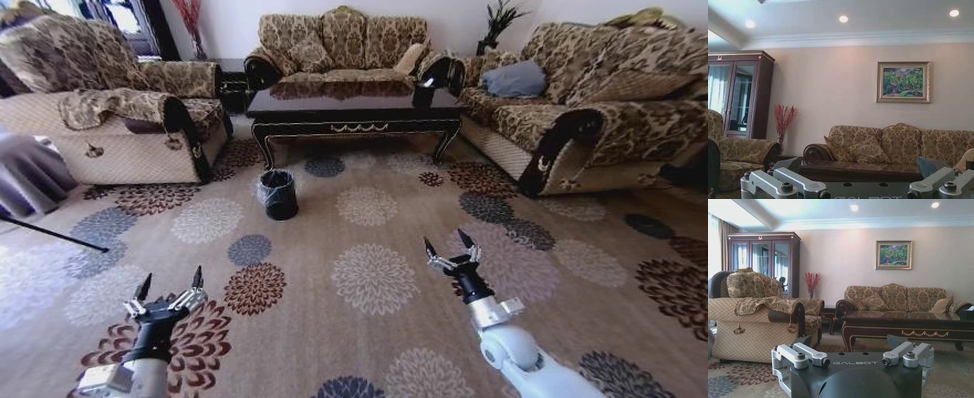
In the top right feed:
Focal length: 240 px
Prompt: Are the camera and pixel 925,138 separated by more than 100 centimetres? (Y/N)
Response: Y.

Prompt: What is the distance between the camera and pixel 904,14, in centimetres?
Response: It's roughly 340.3 centimetres from the lens.

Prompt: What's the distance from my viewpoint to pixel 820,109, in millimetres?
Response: Depth: 3899 millimetres.

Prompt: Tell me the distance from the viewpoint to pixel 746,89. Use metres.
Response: Pixel 746,89 sits about 3.864 metres away.

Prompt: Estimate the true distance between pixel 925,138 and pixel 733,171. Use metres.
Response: I get 2.354 metres.

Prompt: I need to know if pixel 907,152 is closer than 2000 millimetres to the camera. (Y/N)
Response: N.

